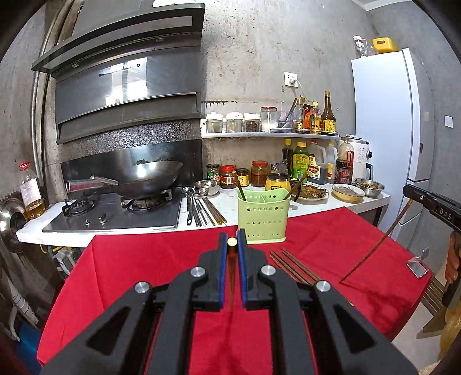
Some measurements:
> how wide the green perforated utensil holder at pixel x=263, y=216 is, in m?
around 0.131 m
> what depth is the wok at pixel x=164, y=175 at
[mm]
around 605 mm
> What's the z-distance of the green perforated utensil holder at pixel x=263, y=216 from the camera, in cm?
around 45.1 cm
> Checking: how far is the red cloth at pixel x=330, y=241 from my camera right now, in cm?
around 45.4 cm
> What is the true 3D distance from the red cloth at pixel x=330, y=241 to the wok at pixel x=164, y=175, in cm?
around 59.4 cm
